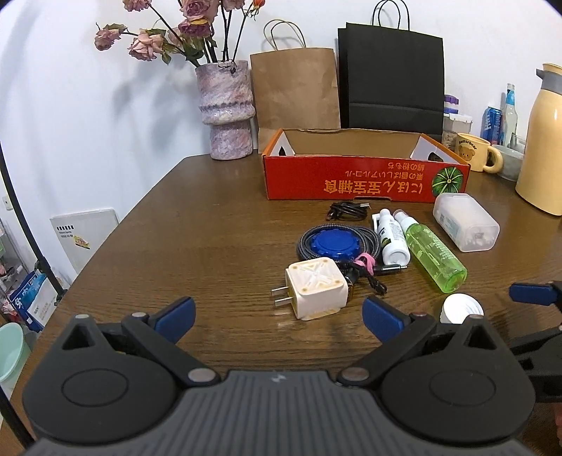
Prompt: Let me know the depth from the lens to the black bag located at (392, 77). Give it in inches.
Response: 19.0 in

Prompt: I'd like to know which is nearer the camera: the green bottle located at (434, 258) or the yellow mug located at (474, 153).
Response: the green bottle

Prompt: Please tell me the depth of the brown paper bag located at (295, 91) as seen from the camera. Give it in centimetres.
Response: 55.7 cm

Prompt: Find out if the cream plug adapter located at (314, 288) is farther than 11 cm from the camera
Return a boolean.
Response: true

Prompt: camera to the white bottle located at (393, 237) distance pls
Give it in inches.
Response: 9.9 in

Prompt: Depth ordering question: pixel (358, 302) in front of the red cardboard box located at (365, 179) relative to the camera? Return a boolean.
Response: true

